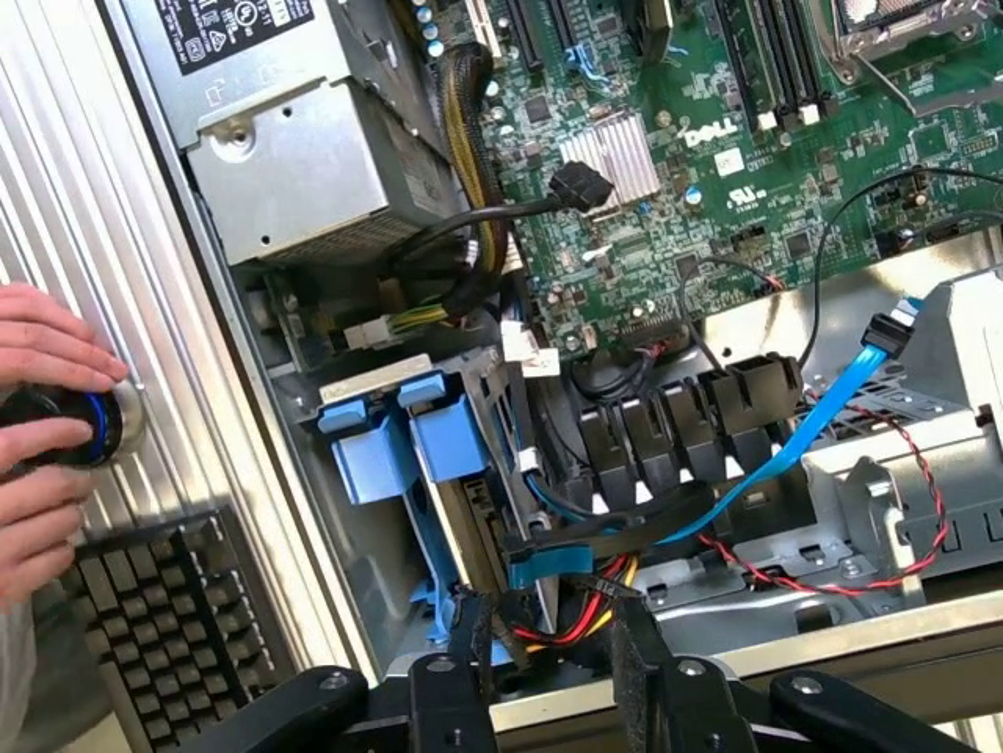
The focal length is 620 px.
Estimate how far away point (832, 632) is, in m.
0.210
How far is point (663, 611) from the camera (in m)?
0.272
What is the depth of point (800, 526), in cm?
27.0
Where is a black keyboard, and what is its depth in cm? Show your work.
Location: (185, 642)
Opposite edges: (98, 659), (264, 596)
Span in pixels = √((264 - 98)² + (659 - 596)²) = 178 px
Real span ≈ 12.3 cm
Distance = focal length · real span / span in pixels = 620 · 12.3 / 178 = 42.8 cm
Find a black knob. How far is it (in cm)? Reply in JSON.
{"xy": [36, 400], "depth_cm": 36.6}
